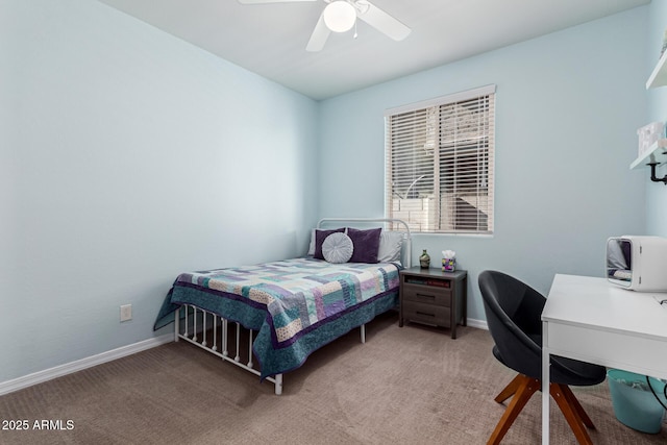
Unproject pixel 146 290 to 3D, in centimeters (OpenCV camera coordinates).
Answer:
(-153, 55, 259)

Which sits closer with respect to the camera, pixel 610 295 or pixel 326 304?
pixel 610 295

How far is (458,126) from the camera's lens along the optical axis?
3250 millimetres

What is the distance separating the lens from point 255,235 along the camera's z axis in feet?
11.4

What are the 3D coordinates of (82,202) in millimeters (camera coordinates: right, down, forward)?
(-1766, -140, 2232)

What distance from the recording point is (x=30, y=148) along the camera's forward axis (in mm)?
2020

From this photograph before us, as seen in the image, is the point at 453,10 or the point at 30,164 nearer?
the point at 30,164

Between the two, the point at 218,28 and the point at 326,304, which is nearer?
the point at 326,304

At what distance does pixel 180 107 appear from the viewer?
2803mm

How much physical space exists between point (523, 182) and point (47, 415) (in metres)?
3.73

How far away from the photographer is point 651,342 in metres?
0.98

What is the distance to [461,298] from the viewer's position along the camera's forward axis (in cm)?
308

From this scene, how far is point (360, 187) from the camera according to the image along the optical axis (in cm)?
391

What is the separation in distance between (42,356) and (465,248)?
3456 millimetres

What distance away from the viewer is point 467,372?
2186 mm

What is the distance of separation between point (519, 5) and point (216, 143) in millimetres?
2747

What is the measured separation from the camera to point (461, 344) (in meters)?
2.68

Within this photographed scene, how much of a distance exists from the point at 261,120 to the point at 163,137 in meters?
1.14

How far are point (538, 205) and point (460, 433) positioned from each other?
2.06 meters

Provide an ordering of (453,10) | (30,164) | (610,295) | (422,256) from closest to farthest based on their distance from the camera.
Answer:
1. (610,295)
2. (30,164)
3. (453,10)
4. (422,256)

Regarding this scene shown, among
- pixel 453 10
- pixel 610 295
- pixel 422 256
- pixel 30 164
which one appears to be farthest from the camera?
pixel 422 256

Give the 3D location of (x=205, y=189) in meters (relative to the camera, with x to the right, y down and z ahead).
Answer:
(-1.21, -0.32, 2.99)

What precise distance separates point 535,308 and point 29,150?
3.25 meters
